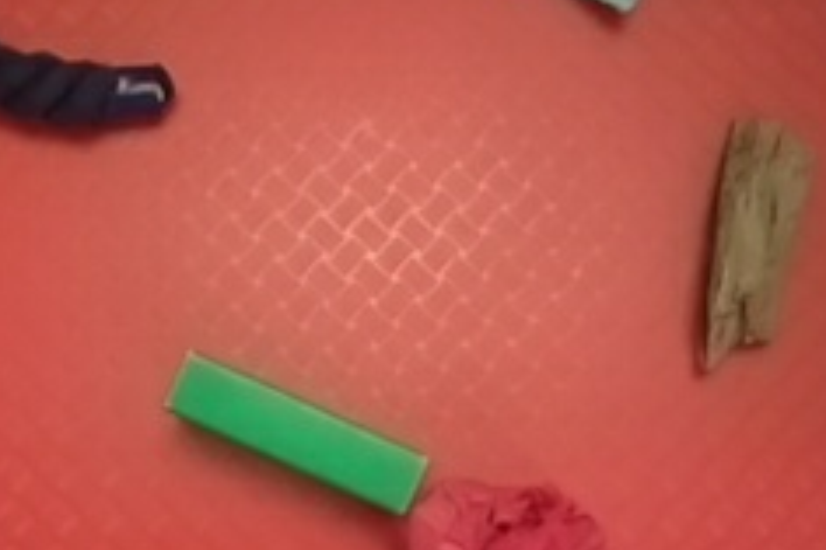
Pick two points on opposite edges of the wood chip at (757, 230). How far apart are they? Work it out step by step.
Real size ≈ 5.7 cm
Edge pixels: (741, 346), (773, 124)
Apparent size = sqrt((773 - 741)^2 + (346 - 124)^2) = 224 px
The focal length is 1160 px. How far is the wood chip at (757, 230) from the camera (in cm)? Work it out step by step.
Distance from the camera = focal length * real size / apparent size = 1160 * 5.7 / 224 = 29.5 cm
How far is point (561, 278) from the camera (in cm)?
29.7
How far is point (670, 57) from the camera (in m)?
0.30
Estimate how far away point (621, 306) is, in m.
0.30
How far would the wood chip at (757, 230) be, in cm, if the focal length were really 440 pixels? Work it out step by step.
Distance from the camera = focal length * real size / apparent size = 440 * 5.7 / 224 = 11.2 cm
